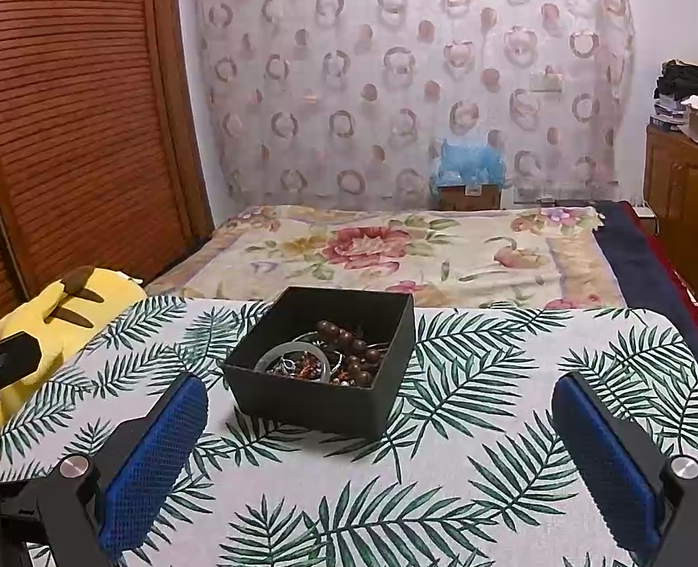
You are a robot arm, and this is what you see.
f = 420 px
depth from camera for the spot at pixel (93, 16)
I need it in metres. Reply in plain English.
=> 0.89 meters, roughly.
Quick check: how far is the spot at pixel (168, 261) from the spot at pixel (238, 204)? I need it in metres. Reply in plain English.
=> I'd say 1.17 meters.
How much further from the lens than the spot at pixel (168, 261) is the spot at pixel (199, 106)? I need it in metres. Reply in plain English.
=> Around 0.80 meters deeper.
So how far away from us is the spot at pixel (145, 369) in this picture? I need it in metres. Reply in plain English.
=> It's roughly 0.43 meters from the lens.
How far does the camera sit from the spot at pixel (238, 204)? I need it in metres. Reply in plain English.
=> Around 2.47 meters.
